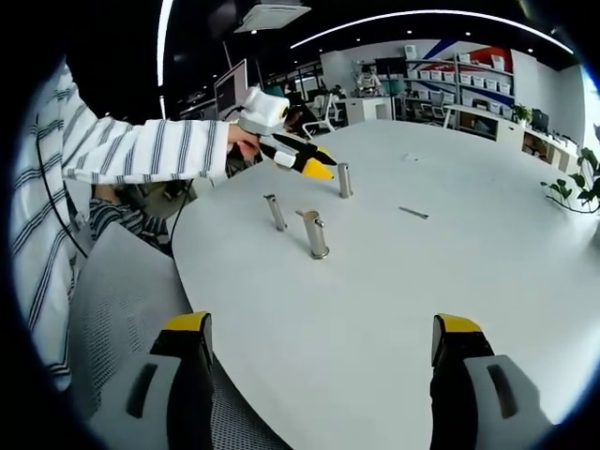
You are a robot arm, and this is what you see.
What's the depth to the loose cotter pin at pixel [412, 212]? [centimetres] It's about 29.6 centimetres away.
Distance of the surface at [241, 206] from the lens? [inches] Close to 16.8 inches.
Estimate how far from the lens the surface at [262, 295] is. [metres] Somewhere near 0.230 metres.
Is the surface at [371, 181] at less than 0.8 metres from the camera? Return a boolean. True
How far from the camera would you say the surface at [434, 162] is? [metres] Roughly 0.434 metres from the viewpoint.
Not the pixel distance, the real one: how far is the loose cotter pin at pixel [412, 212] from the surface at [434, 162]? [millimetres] Roughly 257 millimetres in a straight line.
